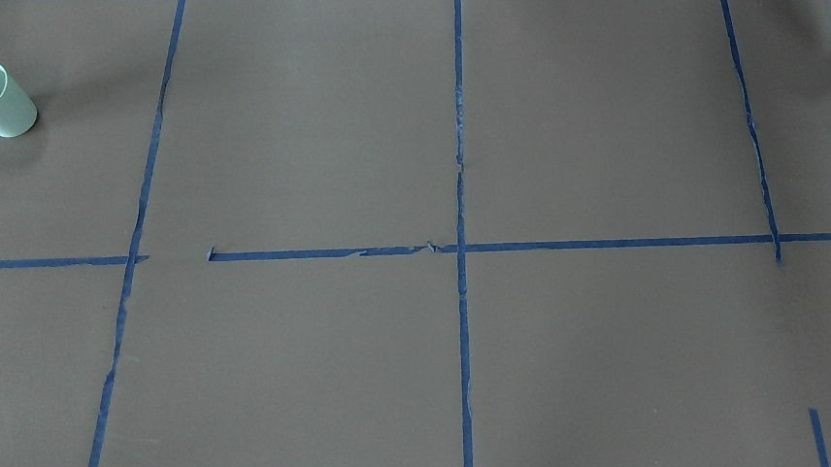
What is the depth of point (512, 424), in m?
0.753
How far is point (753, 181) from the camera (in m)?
0.888
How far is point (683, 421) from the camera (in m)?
0.762
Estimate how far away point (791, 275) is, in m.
0.842
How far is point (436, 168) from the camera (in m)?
0.881
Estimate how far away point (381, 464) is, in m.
0.730
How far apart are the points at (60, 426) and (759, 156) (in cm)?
90.0
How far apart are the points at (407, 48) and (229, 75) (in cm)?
24.5
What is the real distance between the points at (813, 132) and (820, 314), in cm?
25.4
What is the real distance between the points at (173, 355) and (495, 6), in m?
0.621
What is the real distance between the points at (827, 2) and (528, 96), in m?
0.490
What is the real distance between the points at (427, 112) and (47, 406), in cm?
55.2
